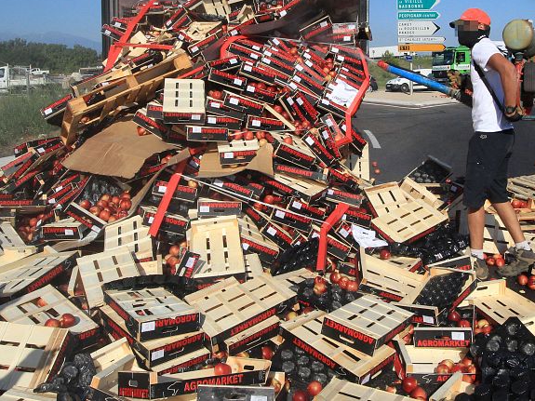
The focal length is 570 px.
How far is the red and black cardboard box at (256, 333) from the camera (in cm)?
393.9
